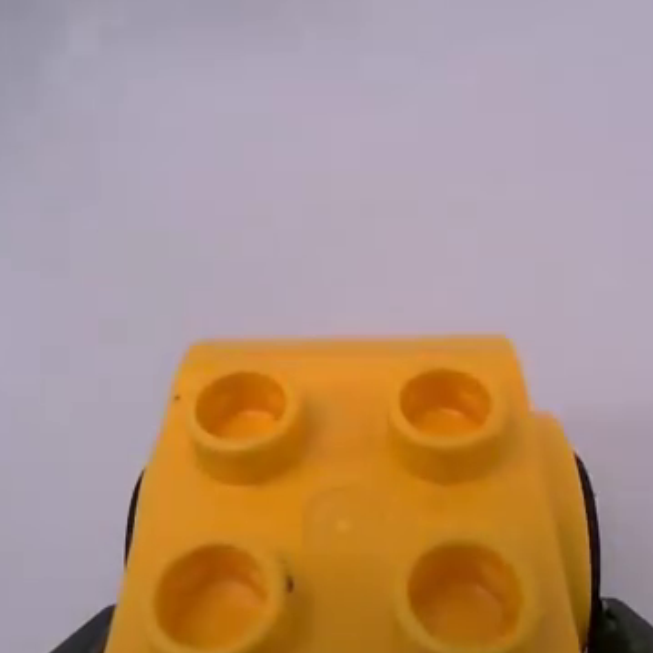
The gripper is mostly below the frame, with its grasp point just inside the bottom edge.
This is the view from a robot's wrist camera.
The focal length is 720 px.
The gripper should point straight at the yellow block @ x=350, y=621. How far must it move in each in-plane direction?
Left: 0.002 m and up: 0.025 m.
